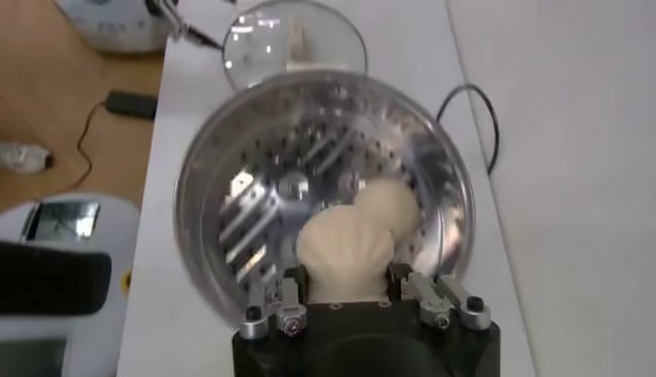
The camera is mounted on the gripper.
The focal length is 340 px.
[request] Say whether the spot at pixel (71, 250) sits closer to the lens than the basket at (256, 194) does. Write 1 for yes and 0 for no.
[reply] 0
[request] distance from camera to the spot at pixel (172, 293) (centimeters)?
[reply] ~49.1 centimeters.
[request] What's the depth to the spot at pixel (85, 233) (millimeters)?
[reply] ~984 millimeters.
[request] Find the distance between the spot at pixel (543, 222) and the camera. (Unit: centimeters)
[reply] ~56.2 centimeters.
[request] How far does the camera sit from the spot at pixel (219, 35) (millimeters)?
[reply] ~667 millimeters.
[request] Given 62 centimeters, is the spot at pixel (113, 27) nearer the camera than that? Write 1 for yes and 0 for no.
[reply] 0
